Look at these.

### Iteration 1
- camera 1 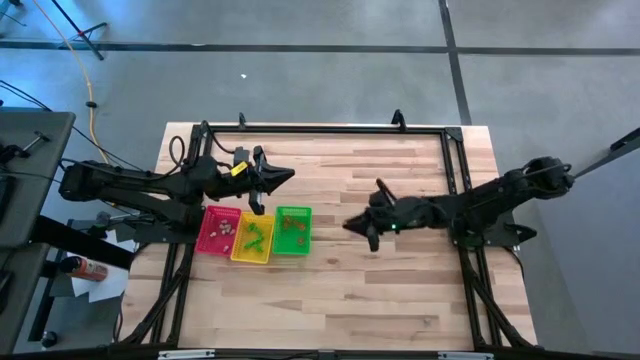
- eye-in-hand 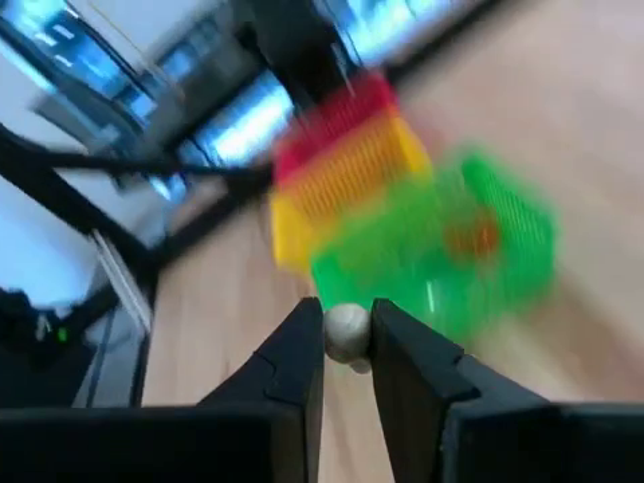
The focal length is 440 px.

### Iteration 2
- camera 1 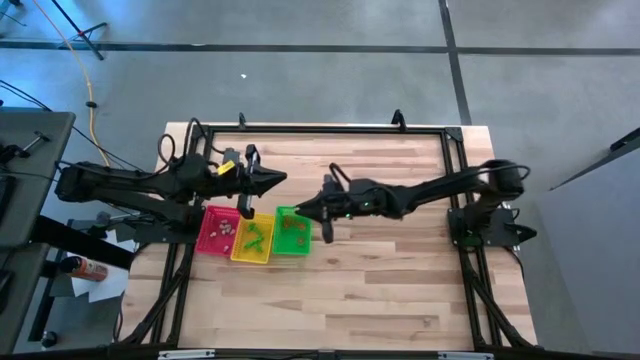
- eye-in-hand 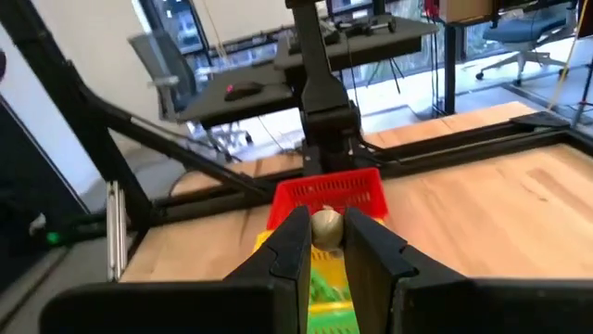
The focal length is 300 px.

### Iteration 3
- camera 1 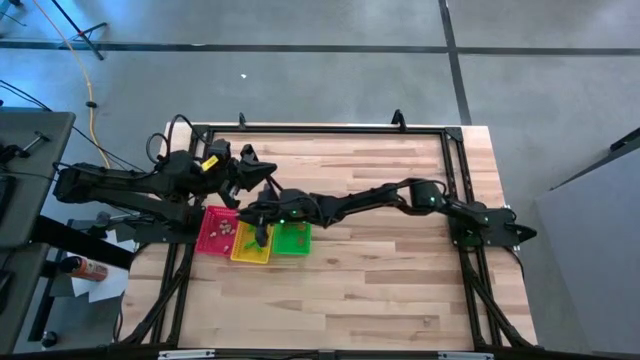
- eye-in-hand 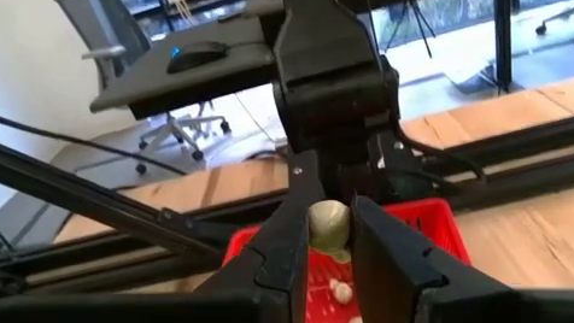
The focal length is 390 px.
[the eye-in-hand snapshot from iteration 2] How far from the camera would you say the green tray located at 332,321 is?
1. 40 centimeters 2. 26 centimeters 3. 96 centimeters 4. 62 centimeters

2

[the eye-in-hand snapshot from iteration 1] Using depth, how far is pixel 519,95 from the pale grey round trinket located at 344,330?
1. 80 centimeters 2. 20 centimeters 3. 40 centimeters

3

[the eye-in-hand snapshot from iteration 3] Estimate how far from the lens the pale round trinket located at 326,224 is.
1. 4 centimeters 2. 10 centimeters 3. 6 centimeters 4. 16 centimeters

2

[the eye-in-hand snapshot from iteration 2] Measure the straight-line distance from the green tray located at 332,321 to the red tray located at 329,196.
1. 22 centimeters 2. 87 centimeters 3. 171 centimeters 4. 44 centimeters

1

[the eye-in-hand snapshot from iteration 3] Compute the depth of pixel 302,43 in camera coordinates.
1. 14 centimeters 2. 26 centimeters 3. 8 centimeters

2

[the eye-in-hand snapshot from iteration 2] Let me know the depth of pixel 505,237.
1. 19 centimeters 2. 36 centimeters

2

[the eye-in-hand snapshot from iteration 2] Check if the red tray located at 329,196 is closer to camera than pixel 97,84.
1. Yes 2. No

1

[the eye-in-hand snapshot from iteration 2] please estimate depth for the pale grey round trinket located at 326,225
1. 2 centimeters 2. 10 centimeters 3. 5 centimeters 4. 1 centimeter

2

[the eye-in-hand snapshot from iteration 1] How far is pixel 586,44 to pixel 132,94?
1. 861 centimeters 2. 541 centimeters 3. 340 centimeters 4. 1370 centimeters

3

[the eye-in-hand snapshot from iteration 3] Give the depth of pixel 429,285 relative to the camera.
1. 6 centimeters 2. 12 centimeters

1

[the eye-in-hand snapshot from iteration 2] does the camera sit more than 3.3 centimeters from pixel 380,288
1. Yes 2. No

1

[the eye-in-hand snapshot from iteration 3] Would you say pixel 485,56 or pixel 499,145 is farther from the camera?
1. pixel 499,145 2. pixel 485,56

2

